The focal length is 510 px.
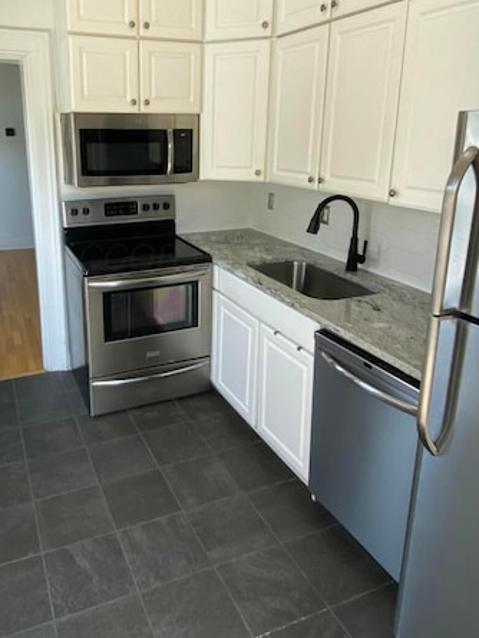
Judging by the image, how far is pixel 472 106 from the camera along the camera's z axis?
5.61ft

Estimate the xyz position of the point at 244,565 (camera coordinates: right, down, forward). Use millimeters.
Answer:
(-4, 902, 2047)

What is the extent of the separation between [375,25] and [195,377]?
6.62 ft

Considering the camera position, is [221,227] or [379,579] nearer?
[379,579]

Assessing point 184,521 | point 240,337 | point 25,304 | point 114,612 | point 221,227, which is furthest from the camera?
point 25,304

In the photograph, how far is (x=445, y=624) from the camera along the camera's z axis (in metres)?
1.61

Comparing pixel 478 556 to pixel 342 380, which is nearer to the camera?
pixel 478 556

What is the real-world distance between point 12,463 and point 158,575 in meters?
0.96

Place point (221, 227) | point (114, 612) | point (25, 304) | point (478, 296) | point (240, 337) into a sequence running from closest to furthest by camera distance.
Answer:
1. point (478, 296)
2. point (114, 612)
3. point (240, 337)
4. point (221, 227)
5. point (25, 304)

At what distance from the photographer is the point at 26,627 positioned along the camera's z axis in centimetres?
173

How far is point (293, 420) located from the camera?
237 centimetres

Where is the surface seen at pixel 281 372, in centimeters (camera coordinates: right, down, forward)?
(17, 22, 239)

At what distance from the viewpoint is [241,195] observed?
3415 millimetres

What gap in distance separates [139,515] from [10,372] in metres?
1.59

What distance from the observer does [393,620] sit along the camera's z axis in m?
1.93

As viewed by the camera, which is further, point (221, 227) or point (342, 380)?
point (221, 227)

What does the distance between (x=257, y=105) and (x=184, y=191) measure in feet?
2.59

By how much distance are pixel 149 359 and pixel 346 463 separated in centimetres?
125

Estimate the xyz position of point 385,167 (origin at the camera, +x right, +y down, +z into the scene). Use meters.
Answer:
(0.56, -0.62, 2.05)

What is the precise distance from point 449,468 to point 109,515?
1.38 m

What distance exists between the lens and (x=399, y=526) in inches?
74.1

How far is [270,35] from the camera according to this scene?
2.54 meters

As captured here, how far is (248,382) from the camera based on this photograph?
269cm
